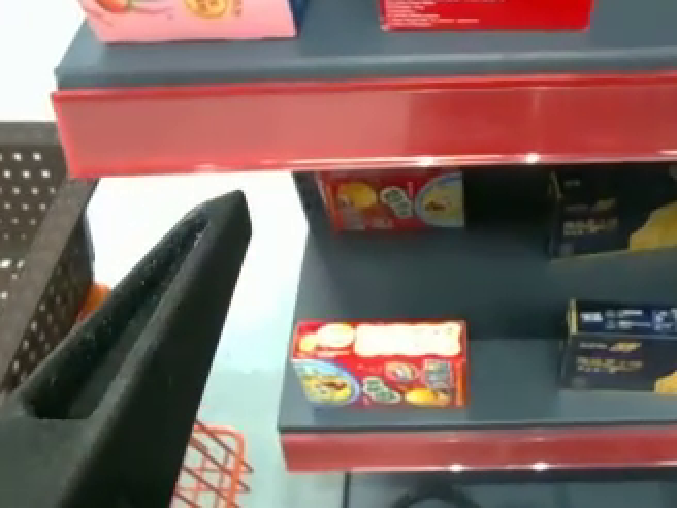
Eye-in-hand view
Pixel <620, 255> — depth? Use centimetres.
66.4
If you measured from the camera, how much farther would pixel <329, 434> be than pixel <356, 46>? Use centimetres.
32.3
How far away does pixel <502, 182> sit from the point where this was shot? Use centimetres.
70.5
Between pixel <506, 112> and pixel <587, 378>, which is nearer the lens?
pixel <506, 112>
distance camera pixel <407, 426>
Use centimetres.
60.6
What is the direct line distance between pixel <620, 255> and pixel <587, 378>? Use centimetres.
15.0
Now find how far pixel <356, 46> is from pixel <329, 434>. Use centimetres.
40.7
